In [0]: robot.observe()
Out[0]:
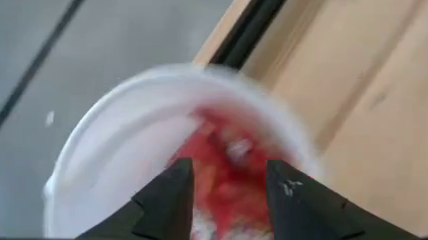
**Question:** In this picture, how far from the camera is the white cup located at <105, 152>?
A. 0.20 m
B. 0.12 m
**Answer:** A

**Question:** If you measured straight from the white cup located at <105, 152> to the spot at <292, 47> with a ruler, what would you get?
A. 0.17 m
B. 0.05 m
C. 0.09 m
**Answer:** A

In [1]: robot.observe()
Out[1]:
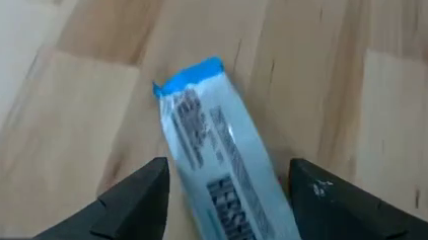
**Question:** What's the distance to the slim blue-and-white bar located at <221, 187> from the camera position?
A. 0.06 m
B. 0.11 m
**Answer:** B

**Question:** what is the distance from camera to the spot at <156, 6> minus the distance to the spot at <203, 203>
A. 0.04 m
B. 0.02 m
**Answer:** A

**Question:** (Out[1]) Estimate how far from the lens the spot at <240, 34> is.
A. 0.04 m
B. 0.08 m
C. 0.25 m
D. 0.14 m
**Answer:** D

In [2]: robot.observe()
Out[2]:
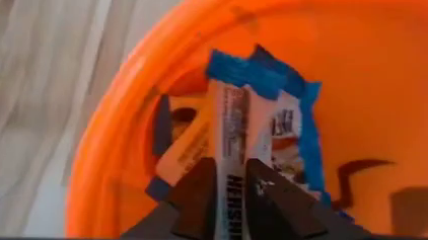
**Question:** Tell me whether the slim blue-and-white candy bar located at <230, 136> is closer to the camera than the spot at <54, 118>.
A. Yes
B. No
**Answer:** A

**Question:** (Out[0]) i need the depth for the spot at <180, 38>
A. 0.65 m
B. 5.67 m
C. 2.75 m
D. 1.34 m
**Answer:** D

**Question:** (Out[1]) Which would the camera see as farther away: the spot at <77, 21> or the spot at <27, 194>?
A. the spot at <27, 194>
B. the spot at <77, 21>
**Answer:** B

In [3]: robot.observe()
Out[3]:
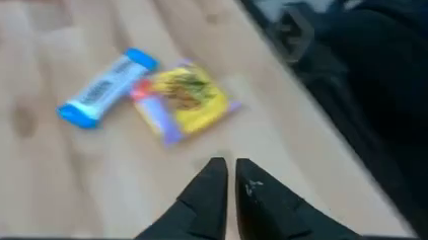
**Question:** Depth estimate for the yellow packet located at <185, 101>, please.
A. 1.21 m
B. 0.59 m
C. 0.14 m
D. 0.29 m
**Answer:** D

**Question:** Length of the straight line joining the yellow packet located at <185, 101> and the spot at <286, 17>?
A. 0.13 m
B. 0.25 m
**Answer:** A

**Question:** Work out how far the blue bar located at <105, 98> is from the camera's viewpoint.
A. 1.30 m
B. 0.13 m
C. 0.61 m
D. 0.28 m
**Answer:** D

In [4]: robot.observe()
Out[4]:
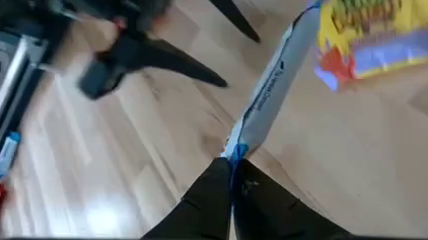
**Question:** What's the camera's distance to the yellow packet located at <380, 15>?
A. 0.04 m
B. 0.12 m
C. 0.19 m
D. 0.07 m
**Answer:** C

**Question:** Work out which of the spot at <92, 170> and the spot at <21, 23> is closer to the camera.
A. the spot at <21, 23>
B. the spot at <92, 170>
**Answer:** B

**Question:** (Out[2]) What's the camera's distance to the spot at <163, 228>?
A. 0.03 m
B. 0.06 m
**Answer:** B

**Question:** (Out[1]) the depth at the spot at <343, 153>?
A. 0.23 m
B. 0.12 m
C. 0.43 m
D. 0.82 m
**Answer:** B

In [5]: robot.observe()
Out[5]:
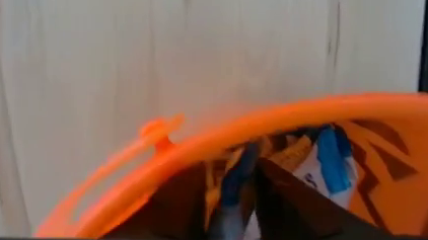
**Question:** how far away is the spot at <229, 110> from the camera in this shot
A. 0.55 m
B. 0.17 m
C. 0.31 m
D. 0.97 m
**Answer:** B

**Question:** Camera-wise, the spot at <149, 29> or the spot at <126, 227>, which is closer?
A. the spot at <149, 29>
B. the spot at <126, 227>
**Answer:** B

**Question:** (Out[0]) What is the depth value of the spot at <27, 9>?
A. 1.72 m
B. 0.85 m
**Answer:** A

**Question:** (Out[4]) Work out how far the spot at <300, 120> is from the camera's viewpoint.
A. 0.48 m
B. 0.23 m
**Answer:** B

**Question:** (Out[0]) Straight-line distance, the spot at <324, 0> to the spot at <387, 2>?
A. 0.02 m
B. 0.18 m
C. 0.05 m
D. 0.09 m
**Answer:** C

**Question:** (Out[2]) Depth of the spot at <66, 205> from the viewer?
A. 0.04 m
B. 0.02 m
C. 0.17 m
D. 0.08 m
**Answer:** C

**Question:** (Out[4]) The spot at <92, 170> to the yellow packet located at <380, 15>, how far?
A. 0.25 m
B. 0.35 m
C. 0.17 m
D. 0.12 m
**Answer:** B

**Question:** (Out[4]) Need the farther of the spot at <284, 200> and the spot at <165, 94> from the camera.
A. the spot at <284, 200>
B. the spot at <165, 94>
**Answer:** B

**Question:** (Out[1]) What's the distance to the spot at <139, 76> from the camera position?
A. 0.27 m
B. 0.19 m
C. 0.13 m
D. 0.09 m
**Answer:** C

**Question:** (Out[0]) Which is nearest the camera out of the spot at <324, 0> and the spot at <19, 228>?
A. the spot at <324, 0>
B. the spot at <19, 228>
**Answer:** A

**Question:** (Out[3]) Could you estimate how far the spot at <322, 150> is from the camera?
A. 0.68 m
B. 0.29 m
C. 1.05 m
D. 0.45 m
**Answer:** B

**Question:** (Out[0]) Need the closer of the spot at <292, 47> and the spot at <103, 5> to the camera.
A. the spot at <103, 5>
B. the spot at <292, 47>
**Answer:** B

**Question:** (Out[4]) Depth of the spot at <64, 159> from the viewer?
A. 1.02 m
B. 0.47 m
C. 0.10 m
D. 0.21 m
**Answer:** B

